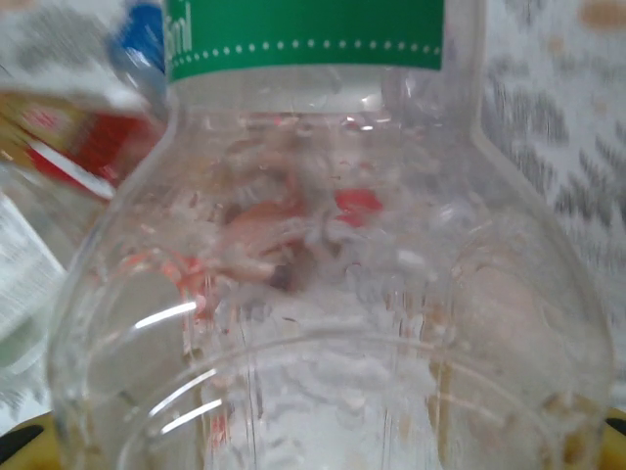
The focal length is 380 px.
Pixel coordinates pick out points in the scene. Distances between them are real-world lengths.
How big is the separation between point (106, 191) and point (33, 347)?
0.135 meters

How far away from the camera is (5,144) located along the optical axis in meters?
0.271

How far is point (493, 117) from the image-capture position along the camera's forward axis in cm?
29.7

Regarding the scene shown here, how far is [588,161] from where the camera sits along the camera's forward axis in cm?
27.6

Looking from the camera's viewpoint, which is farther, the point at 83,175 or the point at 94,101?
the point at 94,101

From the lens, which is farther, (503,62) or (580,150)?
(503,62)

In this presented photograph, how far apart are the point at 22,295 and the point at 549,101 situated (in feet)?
1.306

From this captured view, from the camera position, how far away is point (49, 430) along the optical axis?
6.2 centimetres

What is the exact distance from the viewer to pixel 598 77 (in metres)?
0.297

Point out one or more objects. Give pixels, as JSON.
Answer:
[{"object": "clear green-label bottle", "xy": [323, 295]}]

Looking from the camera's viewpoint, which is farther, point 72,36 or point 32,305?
point 72,36

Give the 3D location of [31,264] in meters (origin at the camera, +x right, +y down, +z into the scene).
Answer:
(-0.183, 0.019, 0.243)

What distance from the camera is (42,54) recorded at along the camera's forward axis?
1.241 feet

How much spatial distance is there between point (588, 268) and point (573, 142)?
0.097 m

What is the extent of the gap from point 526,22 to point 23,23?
1.619 ft

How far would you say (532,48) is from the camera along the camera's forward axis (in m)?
0.313

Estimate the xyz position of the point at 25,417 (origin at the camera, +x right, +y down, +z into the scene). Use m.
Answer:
(-0.201, 0.127, 0.262)

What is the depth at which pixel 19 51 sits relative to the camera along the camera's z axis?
38.4 centimetres
